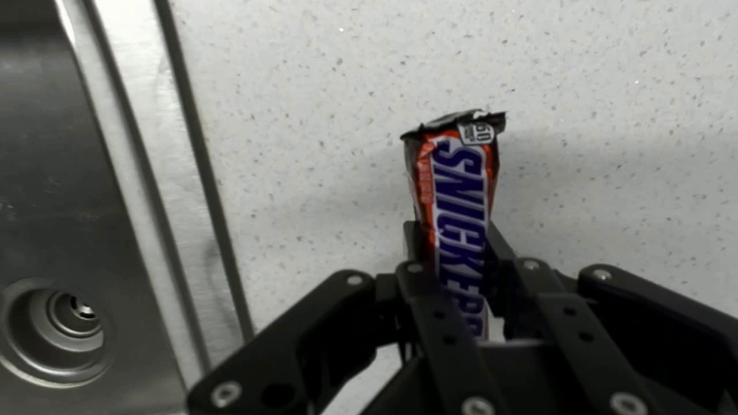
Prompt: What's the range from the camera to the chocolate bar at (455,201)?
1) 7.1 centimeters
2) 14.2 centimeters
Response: 2) 14.2 centimeters

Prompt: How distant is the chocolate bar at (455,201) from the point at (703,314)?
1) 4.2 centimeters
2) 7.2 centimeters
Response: 2) 7.2 centimeters

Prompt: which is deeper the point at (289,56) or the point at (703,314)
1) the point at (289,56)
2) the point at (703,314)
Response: 1) the point at (289,56)

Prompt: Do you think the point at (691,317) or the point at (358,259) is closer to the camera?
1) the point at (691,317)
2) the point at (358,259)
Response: 1) the point at (691,317)

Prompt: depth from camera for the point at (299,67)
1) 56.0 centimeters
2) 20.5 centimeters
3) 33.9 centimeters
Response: 2) 20.5 centimeters

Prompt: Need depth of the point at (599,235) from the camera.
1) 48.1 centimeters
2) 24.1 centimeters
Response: 2) 24.1 centimeters

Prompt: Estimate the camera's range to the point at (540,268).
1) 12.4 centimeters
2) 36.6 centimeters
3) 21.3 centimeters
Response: 1) 12.4 centimeters

